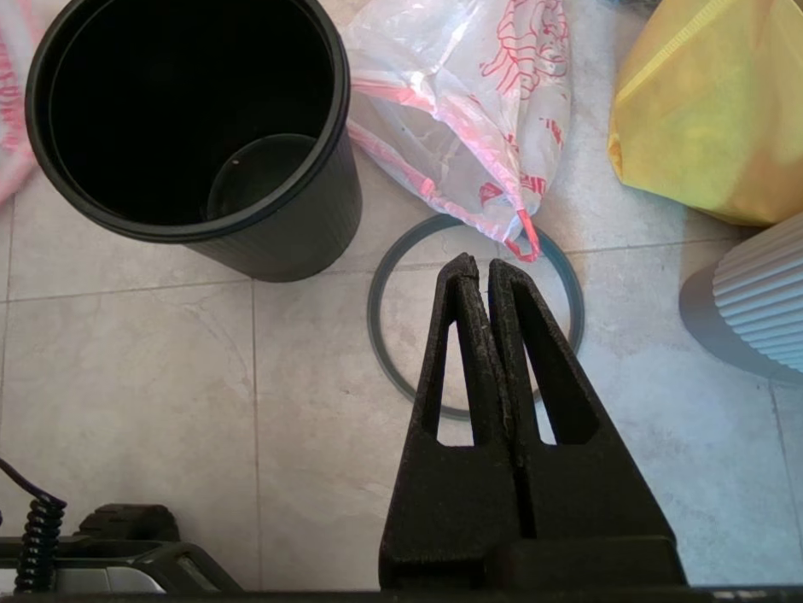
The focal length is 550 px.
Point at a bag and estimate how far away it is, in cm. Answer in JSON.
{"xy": [458, 50], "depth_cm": 62.9}
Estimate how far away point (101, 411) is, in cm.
64.9
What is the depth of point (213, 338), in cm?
66.2
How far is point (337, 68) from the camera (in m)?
0.434
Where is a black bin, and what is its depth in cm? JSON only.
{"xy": [189, 79], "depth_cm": 56.5}
